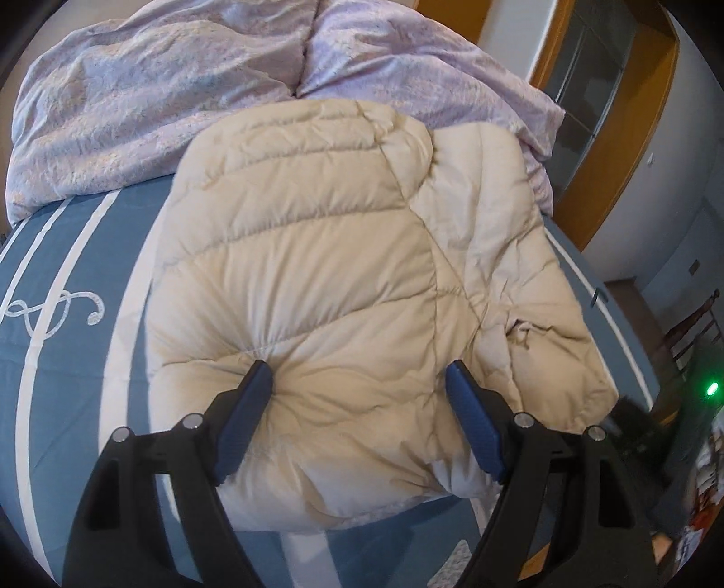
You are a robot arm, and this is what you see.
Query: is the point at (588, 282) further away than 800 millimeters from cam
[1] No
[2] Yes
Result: [1] No
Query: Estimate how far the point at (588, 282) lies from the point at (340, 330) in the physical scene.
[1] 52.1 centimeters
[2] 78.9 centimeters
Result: [1] 52.1 centimeters
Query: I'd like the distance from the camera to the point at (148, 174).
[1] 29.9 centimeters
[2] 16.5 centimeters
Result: [1] 29.9 centimeters
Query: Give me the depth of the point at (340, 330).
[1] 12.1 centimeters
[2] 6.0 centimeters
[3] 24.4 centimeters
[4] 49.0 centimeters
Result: [1] 12.1 centimeters
